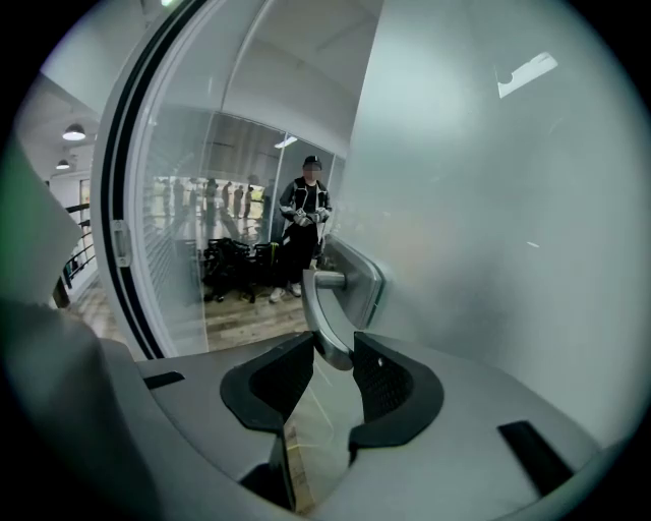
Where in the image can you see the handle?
(315,306)

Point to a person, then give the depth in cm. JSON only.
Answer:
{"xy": [302, 218], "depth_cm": 144.5}

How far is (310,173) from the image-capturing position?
4.626ft

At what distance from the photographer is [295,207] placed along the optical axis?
150.5cm
